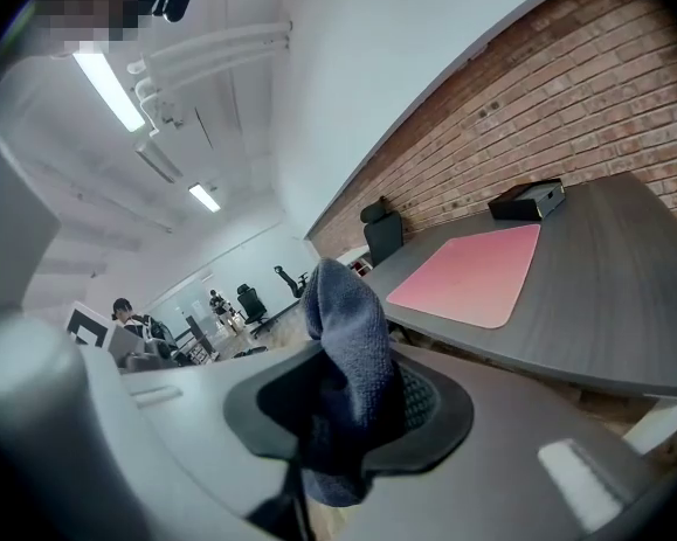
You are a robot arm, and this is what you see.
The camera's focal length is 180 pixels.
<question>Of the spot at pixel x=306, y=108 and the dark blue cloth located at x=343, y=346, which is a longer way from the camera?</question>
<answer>spot at pixel x=306, y=108</answer>
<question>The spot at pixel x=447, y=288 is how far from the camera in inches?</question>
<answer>17.5</answer>
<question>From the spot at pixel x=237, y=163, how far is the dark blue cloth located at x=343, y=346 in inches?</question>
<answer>145.3</answer>
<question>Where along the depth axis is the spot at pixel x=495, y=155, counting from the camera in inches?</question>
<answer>21.2</answer>
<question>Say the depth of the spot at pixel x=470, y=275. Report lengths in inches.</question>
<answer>16.5</answer>
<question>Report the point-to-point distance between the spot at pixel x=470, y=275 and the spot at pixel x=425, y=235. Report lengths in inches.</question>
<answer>26.8</answer>
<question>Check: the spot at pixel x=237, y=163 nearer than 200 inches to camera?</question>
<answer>Yes</answer>
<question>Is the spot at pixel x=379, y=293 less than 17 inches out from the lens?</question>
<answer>No</answer>
